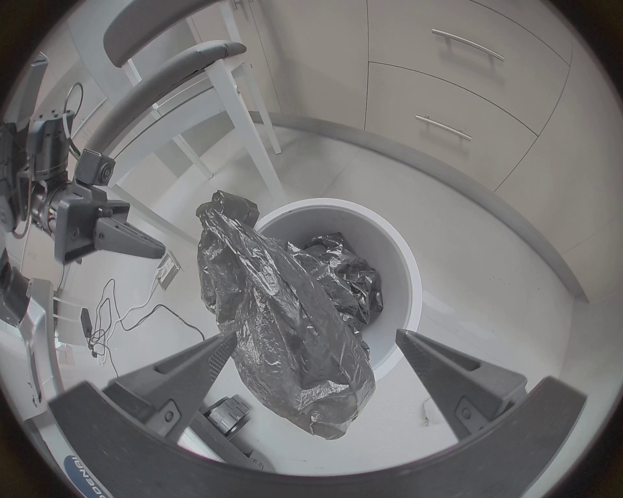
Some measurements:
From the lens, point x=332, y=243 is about 22.6 centimeters away.
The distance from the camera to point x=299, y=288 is 10.8 centimeters.
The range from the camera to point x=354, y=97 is 38.9 centimeters.
